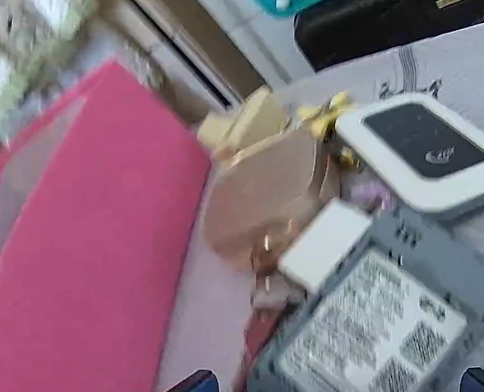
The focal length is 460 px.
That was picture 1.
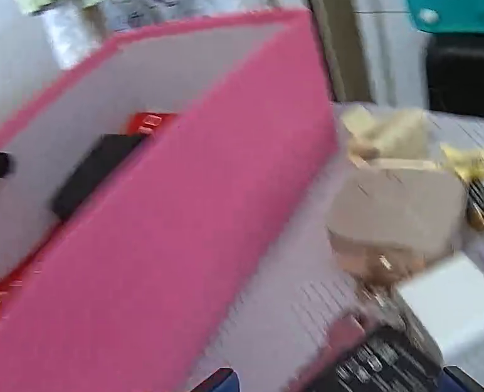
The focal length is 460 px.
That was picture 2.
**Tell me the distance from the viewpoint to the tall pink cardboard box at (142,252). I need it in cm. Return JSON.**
{"answer_cm": 20}

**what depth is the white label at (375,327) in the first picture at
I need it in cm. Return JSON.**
{"answer_cm": 16}

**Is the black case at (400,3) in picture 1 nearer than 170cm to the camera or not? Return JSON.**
{"answer": true}

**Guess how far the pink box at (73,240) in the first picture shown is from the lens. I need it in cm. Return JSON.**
{"answer_cm": 23}

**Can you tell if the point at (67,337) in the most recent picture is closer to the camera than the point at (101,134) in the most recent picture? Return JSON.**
{"answer": true}

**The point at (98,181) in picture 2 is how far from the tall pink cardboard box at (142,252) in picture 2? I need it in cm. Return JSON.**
{"answer_cm": 19}

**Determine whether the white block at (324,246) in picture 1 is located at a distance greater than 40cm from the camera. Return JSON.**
{"answer": false}

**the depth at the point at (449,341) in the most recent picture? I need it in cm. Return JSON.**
{"answer_cm": 18}

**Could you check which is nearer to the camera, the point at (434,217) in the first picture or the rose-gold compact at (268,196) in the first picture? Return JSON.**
{"answer": "point at (434,217) in the first picture"}

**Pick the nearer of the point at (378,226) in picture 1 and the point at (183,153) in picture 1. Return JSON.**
{"answer": "point at (378,226) in picture 1"}

